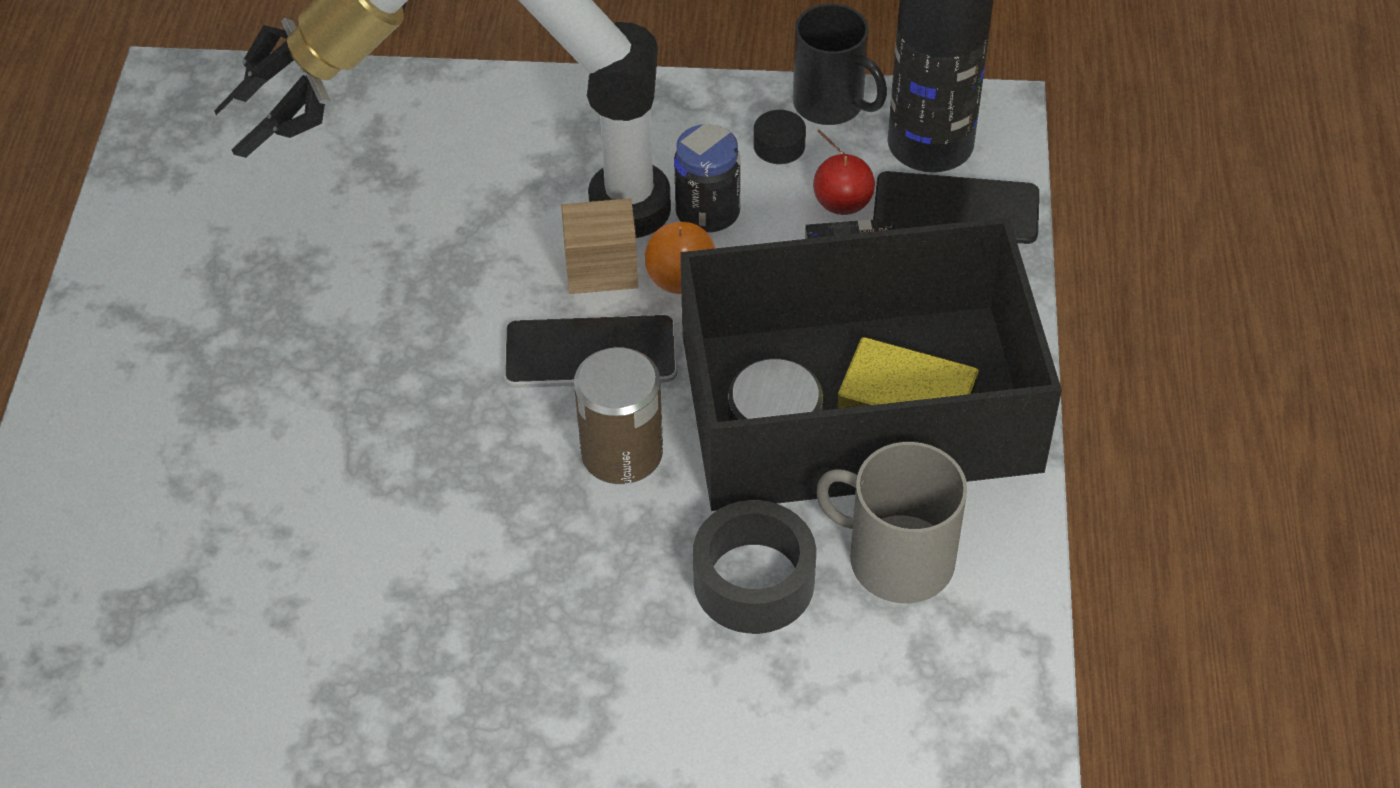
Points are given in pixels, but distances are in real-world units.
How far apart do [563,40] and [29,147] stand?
1423 mm

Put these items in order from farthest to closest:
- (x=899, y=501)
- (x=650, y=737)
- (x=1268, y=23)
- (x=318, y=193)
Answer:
(x=1268, y=23) → (x=318, y=193) → (x=899, y=501) → (x=650, y=737)

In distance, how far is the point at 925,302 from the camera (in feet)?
6.336

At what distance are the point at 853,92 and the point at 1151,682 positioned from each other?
32.12 inches

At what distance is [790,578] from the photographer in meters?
1.713

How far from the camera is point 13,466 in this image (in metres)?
1.852

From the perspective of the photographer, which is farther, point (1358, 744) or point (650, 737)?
point (1358, 744)

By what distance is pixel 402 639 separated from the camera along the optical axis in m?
1.737

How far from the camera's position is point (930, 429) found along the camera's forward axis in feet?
5.775

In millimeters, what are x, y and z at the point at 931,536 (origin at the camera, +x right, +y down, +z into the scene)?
(188, 116, 1677)

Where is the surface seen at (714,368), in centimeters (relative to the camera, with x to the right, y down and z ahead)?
(1.3, -2.4, 190.8)

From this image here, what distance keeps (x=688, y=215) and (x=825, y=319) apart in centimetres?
17.8

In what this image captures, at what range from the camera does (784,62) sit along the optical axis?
3.065 metres

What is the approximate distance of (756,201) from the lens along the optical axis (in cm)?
204.1

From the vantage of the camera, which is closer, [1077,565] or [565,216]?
[565,216]

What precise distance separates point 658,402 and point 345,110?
56.7 cm

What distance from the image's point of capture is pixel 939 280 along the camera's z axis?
6.262ft

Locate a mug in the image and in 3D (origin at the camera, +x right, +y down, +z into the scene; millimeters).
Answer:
(833, 65), at (132, -325, 2040)
